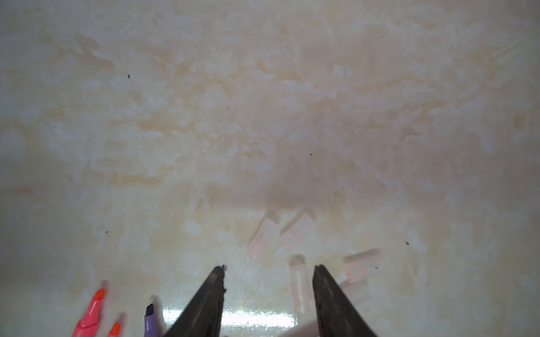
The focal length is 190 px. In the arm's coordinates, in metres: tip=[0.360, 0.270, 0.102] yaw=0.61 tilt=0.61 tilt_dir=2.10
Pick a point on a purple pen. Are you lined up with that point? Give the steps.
Purple pen: at (150, 323)
Going straight down, the gripper lands at: (261, 238)
Gap right in the image ≈ -0.095 m
Gap up in the image ≈ -0.063 m
Image right, in the arm's axes = (cos(yaw), sin(yaw)) = (cos(0.61), sin(0.61)) = (0.820, 0.573)
Image up, in the arm's axes = (-sin(yaw), cos(yaw)) = (-0.573, 0.820)
Move = gap right · image right + gap up · image up = -0.095 · (0.820, 0.573) + (-0.063) · (-0.573, 0.820) = (-0.042, -0.106) m
New position = tip + move = (0.360, 0.270) + (-0.042, -0.106) = (0.318, 0.164) m
Length of the move = √((-0.042)² + (-0.106)²) = 0.114 m
Lined up (within 0.02 m)? 0.114 ≥ 0.02, so no
